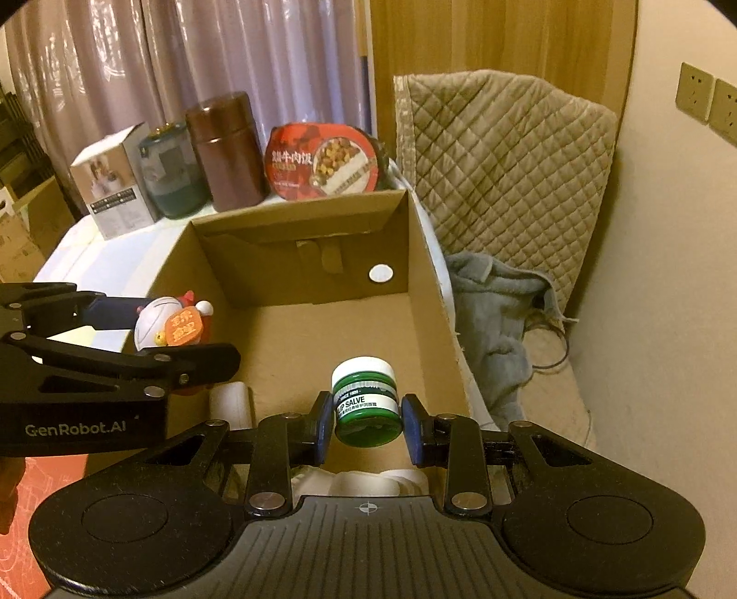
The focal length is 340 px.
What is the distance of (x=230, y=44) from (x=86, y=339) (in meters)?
1.25

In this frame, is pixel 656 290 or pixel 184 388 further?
pixel 656 290

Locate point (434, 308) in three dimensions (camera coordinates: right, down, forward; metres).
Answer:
(0.044, -0.007, 0.224)

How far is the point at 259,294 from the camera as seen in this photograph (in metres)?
0.37

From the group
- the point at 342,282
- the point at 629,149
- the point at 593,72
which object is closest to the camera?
the point at 342,282

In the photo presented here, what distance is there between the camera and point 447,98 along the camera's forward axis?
44.4 centimetres

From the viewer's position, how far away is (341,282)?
360 mm

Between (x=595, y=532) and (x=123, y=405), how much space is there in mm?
118

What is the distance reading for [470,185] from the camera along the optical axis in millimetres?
533

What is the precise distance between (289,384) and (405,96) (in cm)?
44.1

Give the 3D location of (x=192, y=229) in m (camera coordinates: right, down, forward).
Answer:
(-0.167, -0.087, 0.293)

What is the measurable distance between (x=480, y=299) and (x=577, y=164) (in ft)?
1.05

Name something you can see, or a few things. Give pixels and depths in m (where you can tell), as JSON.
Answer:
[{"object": "cardboard box", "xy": [429, 295]}, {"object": "white roll", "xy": [231, 403], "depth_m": 0.286}, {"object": "salve jar", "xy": [366, 401], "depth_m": 0.128}]

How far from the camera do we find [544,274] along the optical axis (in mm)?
607

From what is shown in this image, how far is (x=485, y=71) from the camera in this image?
422 millimetres

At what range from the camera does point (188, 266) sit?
0.29 metres

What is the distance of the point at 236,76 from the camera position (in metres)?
1.06

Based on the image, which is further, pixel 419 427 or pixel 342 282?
pixel 342 282
